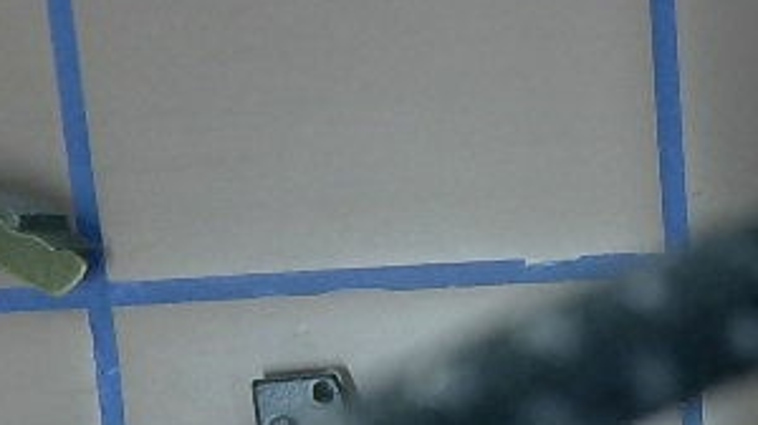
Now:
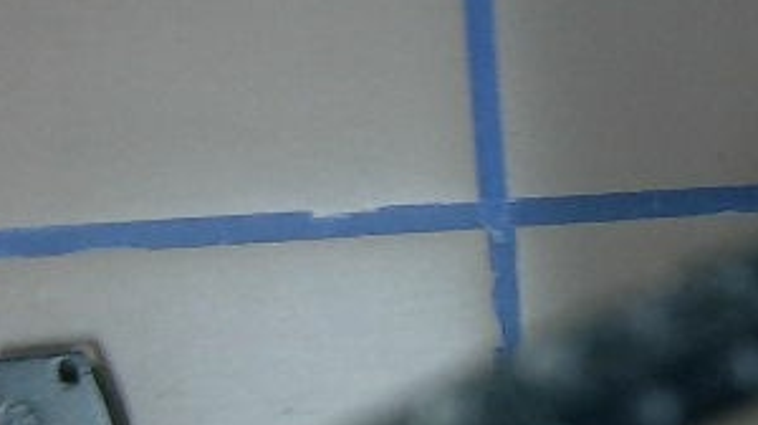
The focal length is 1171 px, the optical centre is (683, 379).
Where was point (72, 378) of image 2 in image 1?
[325, 397]
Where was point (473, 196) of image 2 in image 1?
[662, 247]
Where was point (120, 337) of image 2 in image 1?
[365, 364]
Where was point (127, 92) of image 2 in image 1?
[380, 159]
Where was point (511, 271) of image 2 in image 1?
hidden
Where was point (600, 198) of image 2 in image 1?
out of view
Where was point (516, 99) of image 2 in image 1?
[702, 163]
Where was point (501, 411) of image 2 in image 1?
moved
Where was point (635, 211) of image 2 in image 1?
out of view
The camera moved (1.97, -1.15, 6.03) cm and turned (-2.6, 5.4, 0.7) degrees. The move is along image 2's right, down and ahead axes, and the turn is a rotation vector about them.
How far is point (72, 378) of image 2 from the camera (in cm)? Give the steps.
In image 1: (325, 397)
Lens distortion: small
With the camera's turn undone = (325, 397) rotated by (2.6, -5.4, -0.7) degrees = (200, 349)
Parallax in x = 200 - 72 = 128 px
Pixels from centre = 200 - 683 = -483 px
Depth = (focal length × move right - pixels from centre × move ahead) / parallax = (1171 × 1.97 - (-483) × 6.03) / 128 = (2306.87 - (-2912.49)) / 128 = 5219.36 / 128 = 40.8 cm
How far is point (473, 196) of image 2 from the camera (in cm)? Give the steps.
In image 1: (662, 247)
Lens distortion: small
With the camera's turn undone = (662, 247) rotated by (2.6, -5.4, -0.7) degrees = (549, 193)
Parallax in x = 549 - 473 = 76 px
Pixels from centre = 549 - 683 = -134 px
Depth = (focal length × move right - pixels from centre × move ahead) / parallax = (1171 × 1.97 - (-134) × 6.03) / 76 = (2306.87 - (-808.02)) / 76 = 3114.89 / 76 = 41.0 cm
